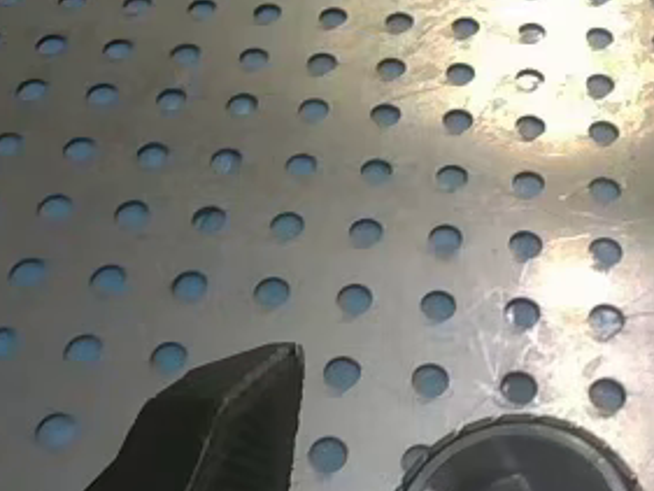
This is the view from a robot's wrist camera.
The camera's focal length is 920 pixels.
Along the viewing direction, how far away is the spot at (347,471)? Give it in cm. Approx. 14.4 cm
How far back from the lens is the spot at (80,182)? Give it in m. Approx. 0.185 m
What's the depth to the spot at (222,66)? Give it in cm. Approx. 20.2 cm
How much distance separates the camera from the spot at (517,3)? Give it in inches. Approx. 8.1 in
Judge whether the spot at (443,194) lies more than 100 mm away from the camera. Yes
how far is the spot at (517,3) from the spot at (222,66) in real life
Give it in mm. Approx. 67 mm
